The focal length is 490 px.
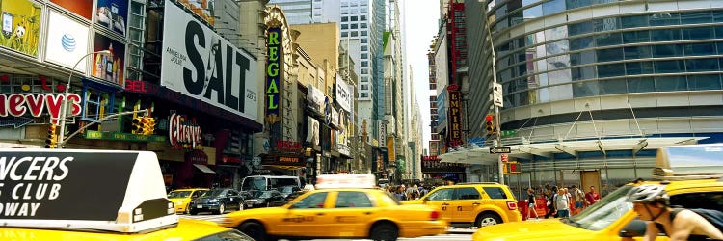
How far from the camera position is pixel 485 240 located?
19.0 feet

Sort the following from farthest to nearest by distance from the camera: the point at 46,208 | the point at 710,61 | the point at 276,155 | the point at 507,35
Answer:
1. the point at 276,155
2. the point at 507,35
3. the point at 710,61
4. the point at 46,208

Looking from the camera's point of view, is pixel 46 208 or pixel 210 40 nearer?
pixel 46 208

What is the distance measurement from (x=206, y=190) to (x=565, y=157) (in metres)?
26.3

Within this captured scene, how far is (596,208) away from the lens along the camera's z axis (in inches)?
242

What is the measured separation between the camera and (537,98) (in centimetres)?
4244

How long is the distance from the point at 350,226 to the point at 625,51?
35663 millimetres

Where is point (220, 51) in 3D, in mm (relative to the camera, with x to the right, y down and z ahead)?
(-13842, -6755, 48219)

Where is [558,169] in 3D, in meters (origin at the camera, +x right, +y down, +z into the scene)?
(15.01, 3.71, 37.47)

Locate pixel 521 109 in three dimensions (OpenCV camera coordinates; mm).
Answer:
(14238, -989, 43906)

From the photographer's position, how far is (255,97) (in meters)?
57.6

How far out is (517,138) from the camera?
38375 millimetres

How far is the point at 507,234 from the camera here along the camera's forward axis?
573 cm

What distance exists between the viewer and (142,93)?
35406 mm

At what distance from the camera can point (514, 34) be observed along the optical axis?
147 feet

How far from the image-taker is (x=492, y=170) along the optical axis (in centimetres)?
4709

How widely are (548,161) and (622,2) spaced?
14331 millimetres

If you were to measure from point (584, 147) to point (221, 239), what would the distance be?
33.7 meters

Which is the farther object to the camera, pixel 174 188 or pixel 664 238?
pixel 174 188

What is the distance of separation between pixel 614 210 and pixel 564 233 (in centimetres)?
75

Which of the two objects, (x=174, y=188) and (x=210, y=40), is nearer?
(x=174, y=188)

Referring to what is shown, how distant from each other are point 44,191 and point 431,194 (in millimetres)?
14108

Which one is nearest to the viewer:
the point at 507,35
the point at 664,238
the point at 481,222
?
the point at 664,238
